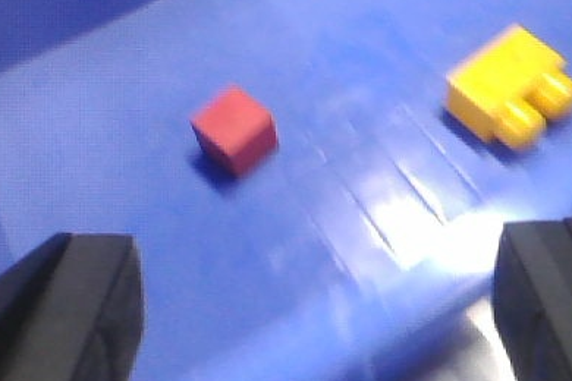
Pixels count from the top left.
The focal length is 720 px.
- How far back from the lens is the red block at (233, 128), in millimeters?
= 414
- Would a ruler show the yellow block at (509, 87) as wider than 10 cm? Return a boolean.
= False
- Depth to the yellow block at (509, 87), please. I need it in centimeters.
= 41.5
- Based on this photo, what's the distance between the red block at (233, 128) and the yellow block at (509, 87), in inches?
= 6.3
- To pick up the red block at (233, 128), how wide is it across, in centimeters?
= 4.4
